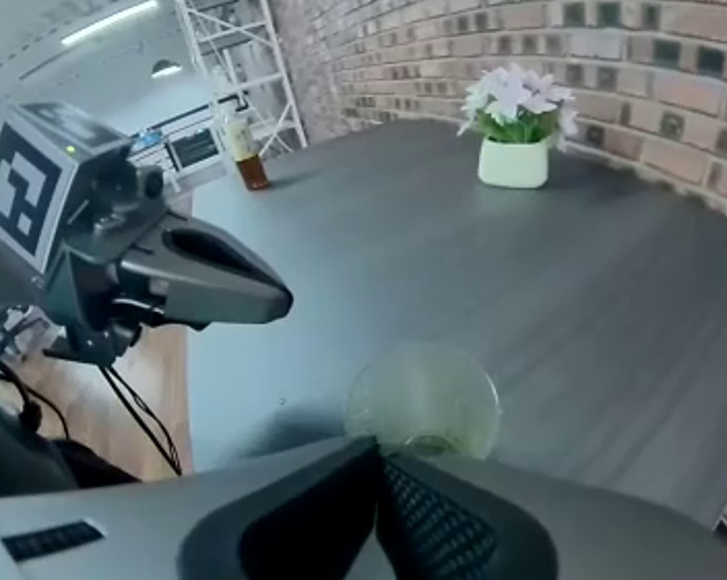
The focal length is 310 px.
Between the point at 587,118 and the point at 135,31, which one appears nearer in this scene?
the point at 587,118

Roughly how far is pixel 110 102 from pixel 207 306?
17.612ft

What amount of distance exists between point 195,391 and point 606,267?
486 millimetres

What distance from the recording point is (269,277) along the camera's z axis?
0.205 m

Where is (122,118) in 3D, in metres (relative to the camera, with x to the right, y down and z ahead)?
(-3.463, -2.416, 3.477)

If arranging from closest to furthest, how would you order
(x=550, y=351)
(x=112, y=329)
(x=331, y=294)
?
(x=112, y=329) < (x=550, y=351) < (x=331, y=294)

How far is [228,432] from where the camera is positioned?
0.859 feet

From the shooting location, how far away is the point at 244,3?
202.4 centimetres

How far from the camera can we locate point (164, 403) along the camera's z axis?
136.0cm

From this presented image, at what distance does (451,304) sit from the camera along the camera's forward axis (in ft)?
1.063

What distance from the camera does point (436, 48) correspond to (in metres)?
0.757

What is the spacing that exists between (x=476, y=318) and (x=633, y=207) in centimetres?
35.8

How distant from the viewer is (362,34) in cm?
102.4

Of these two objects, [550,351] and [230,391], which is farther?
[230,391]

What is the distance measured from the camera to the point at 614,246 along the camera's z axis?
1.086 ft

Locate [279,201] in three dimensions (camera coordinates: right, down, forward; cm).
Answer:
(-18.3, -19.3, 65.3)

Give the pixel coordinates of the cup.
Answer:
(422,399)

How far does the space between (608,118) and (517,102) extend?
10.59 inches
